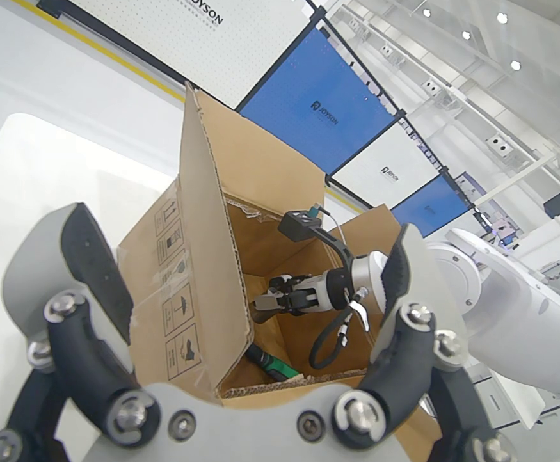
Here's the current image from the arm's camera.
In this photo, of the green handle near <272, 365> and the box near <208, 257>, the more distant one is the green handle.
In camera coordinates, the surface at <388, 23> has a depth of 6.32 m.
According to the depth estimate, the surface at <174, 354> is 0.26 m from the camera.
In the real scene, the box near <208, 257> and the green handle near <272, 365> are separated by 0.32 m, point to point.
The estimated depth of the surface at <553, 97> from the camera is 5.21 m.
